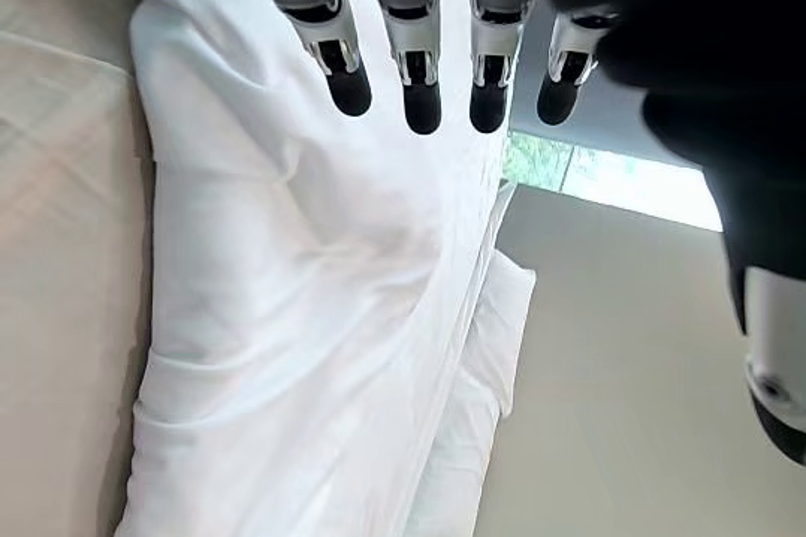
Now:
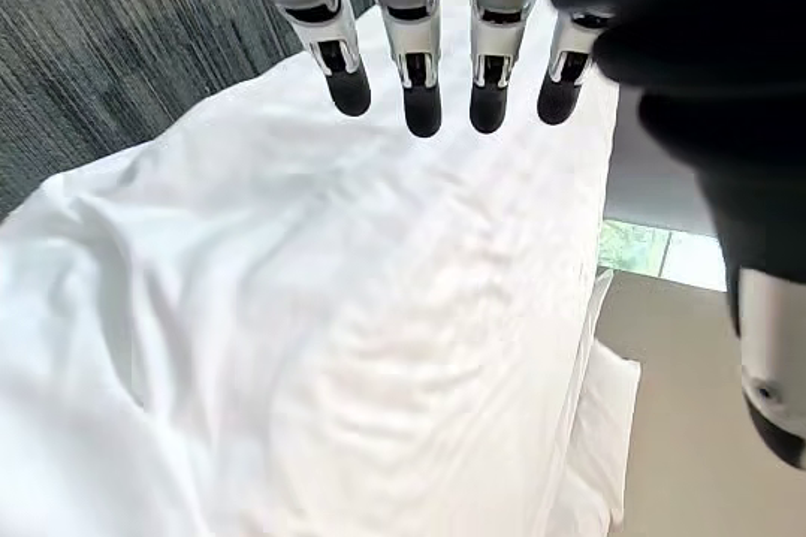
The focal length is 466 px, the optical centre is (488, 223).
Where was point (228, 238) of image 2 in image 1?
out of view
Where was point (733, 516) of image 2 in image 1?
[610, 405]
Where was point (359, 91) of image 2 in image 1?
on the gripper
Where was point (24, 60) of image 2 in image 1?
out of view
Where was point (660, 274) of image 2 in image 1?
[560, 189]
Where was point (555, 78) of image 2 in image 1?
on the gripper
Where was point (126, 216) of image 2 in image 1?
out of view
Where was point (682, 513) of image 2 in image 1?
[566, 405]
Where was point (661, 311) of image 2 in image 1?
[559, 224]
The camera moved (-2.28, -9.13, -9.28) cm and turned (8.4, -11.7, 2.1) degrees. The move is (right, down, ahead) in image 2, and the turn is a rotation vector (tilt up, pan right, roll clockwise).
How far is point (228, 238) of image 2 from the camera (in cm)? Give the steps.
Match in image 1: out of view, so can't triangulate
Depth by eye ≈ 31.8 cm
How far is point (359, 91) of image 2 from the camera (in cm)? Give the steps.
Match in image 1: it moves with the camera, so can't triangulate
Depth by eye ≈ 16.3 cm
